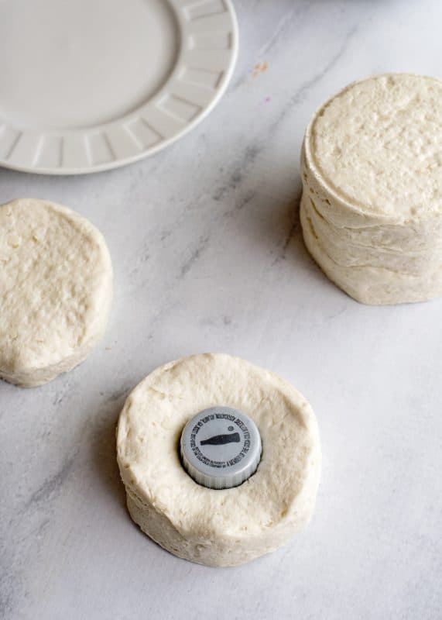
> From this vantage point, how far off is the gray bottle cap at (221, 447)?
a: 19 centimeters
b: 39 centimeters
b
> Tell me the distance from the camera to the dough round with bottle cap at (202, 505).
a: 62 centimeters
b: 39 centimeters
b
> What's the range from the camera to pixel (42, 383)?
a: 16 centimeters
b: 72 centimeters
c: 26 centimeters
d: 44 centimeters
d
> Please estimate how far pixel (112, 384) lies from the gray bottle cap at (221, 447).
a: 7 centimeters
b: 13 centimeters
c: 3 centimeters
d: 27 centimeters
a
